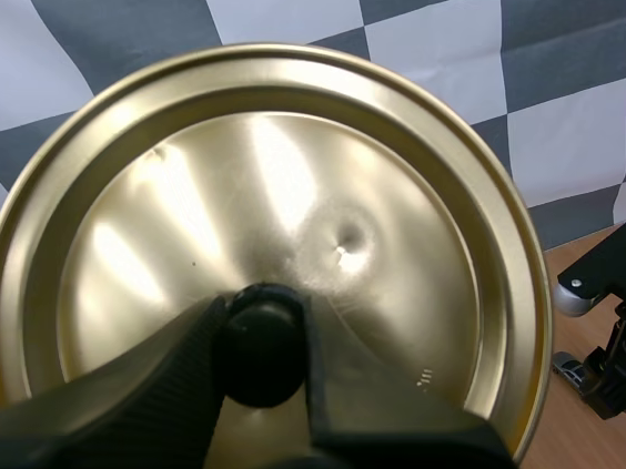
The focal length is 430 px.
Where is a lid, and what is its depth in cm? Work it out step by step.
Pixel: (233, 166)
Edges: (0, 214), (542, 264)
Span in pixels = sqrt((542 - 0)**2 + (264 - 214)**2) = 544 px
Actual span ~ 17.8 cm
Distance = focal length * actual span / span in pixels = 430 * 17.8 / 544 = 14.1 cm
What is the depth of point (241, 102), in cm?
15.1
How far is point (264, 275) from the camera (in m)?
0.147
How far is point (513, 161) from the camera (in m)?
0.581
